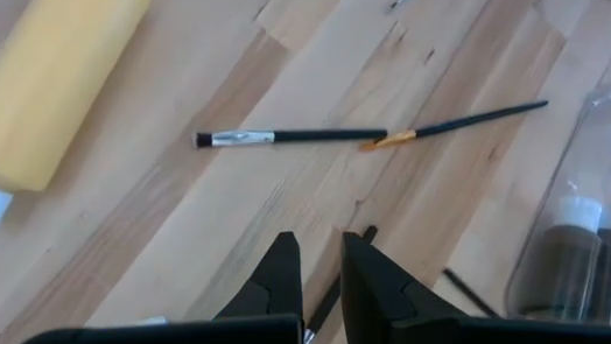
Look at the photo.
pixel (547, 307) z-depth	10.2 inches.
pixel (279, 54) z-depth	10.6 inches.
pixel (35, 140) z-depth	7.3 inches.
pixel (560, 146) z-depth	12.5 inches.
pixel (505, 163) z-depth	11.9 inches.
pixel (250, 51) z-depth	10.4 inches.
